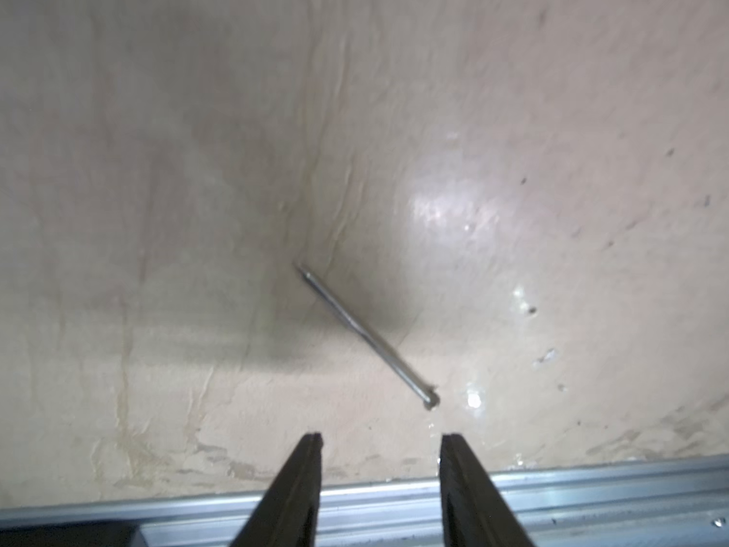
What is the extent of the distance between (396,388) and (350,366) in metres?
0.02

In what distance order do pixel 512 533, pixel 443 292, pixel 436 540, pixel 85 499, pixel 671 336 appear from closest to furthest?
pixel 512 533, pixel 443 292, pixel 671 336, pixel 85 499, pixel 436 540

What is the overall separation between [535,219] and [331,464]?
12.3 centimetres

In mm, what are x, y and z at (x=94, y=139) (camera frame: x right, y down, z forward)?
(-53, -25, 69)

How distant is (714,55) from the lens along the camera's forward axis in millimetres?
66

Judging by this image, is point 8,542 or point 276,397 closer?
point 276,397

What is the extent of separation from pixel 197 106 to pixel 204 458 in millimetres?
120

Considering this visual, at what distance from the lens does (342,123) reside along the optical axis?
0.07m

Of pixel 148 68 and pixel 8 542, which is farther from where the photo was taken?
pixel 8 542

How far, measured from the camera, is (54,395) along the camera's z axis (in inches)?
4.21

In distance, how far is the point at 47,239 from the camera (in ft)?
0.26

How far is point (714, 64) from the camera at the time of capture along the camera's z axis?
0.07m

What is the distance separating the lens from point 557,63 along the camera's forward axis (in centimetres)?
6.5

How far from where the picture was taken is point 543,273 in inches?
3.76

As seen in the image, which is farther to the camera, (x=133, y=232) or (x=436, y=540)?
(x=436, y=540)

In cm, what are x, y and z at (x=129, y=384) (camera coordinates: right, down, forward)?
(-7.2, 3.2, 10.7)

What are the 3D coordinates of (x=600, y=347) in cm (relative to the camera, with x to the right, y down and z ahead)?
(9.0, 2.6, 11.7)

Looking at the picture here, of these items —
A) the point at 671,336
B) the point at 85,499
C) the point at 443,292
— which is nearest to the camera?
the point at 443,292

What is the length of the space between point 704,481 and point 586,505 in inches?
3.27

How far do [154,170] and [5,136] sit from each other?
25mm

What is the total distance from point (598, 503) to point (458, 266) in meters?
0.21

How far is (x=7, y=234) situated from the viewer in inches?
3.09

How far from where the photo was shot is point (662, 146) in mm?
77
